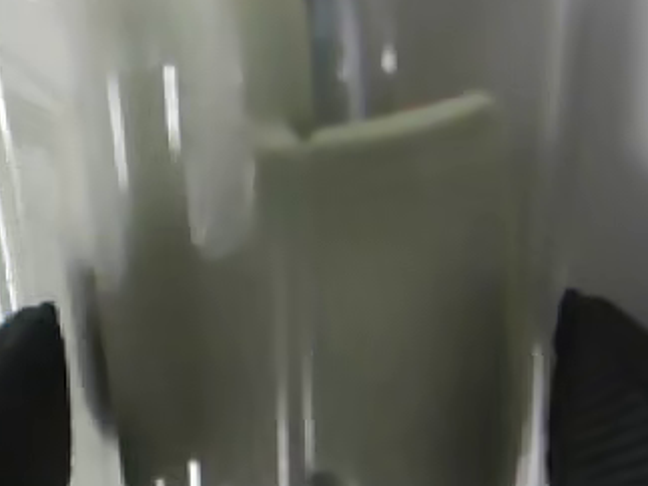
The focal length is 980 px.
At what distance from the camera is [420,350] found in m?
0.10

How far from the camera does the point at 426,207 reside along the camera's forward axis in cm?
9.5

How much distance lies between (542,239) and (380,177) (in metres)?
0.06

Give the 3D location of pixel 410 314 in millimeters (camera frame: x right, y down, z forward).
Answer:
(9, 7, 99)

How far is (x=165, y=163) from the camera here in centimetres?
10.0

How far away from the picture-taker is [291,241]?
92mm

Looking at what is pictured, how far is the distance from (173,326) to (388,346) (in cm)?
2.4

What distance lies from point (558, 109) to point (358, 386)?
0.174ft

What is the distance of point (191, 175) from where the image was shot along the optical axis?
0.322 ft

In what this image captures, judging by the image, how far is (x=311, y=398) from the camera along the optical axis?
0.10 metres

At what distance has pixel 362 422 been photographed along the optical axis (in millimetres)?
102

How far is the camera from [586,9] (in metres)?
0.12

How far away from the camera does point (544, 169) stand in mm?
135

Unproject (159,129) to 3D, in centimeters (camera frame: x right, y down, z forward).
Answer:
(-1.7, -1.2, 9.9)

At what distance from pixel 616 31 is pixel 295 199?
0.05m

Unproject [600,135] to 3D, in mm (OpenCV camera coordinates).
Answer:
(36, -14, 127)
